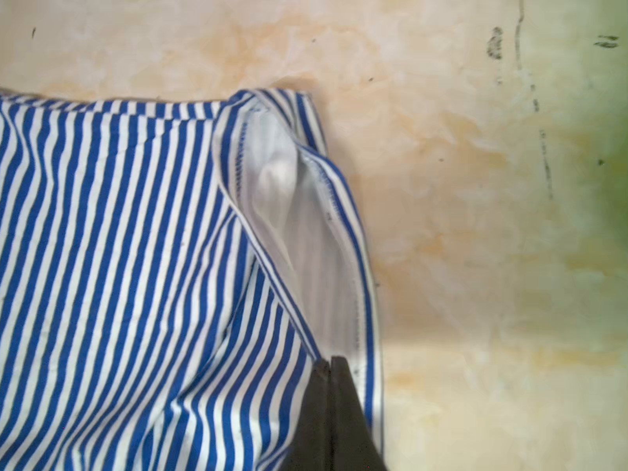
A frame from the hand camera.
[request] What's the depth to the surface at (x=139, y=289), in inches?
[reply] 6.1 inches.
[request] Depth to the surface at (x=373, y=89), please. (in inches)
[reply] 6.4 inches.
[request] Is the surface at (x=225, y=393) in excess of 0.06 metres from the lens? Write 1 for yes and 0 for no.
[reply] 1
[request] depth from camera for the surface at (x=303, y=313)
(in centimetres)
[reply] 14.3 centimetres.
